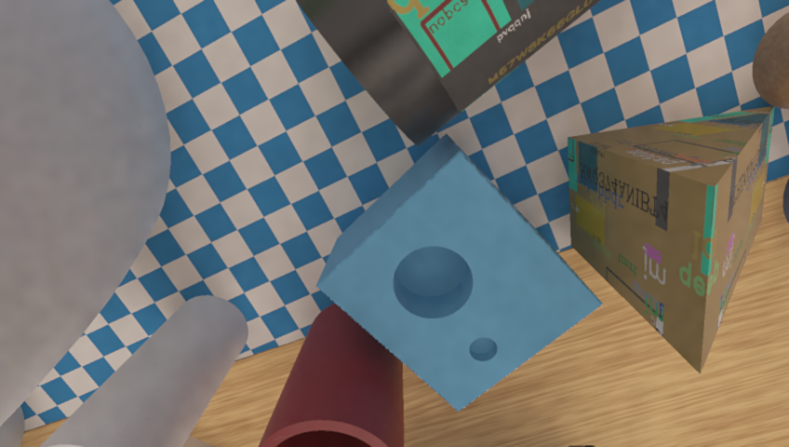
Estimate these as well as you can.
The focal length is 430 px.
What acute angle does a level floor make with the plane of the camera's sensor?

18°.

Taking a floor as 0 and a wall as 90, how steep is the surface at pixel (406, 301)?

90°.

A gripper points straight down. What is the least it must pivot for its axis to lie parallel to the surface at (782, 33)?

0°.

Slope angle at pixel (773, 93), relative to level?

90°.

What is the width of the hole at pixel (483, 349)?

1 centimetre.

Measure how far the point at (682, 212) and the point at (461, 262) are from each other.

7 centimetres.

